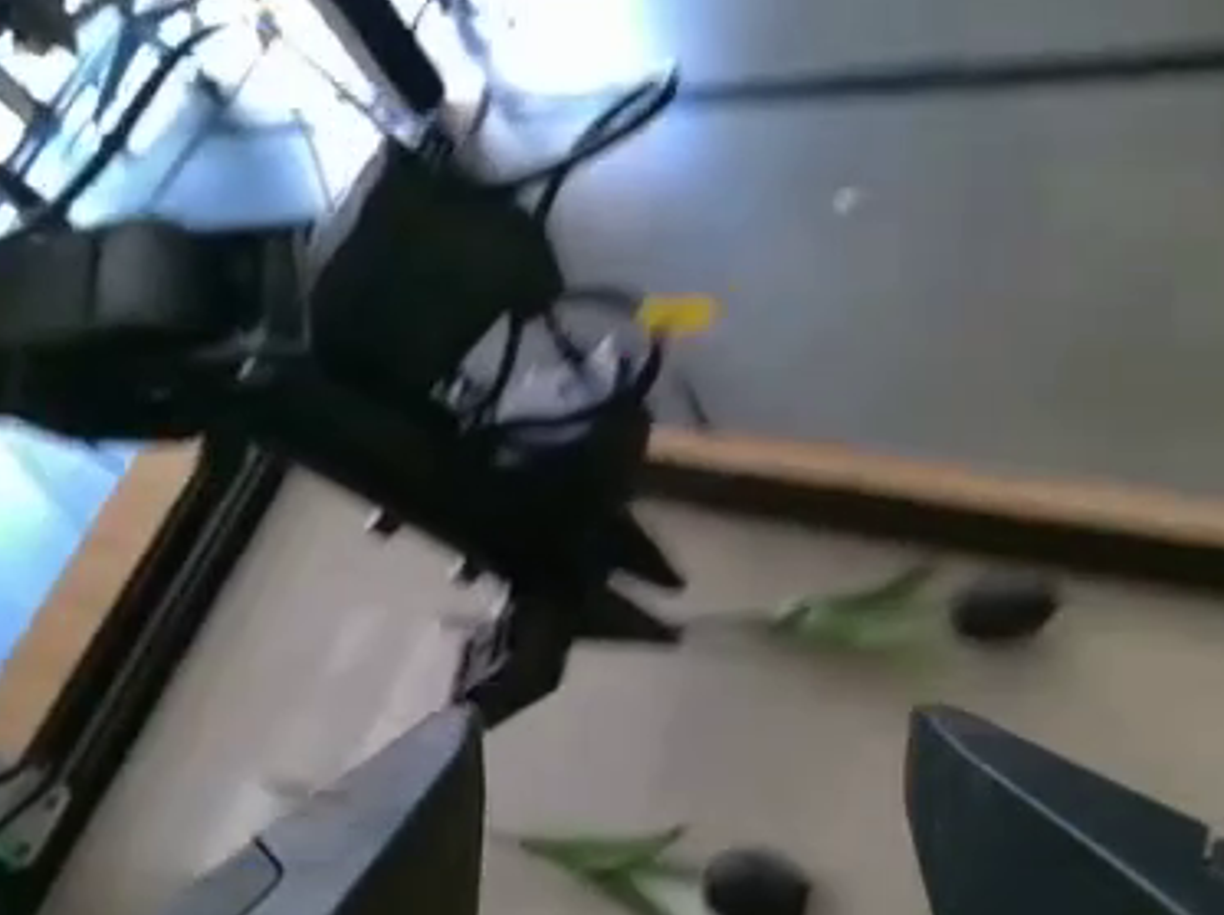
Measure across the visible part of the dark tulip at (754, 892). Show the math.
Actual size ≈ 4.4 cm
Edges: (703, 892), (808, 892)
Size in pixels = 808 - 703 = 105 px
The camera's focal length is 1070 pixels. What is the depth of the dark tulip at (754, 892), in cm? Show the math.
Distance = focal length · actual size / size in pixels = 1070 · 4.4 / 105 = 44.8 cm
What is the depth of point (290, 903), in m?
0.06
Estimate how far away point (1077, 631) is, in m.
0.47
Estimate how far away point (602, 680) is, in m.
0.56
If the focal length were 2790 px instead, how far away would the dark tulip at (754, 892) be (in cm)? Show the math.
Distance = focal length · actual size / size in pixels = 2790 · 4.4 / 105 = 116.9 cm
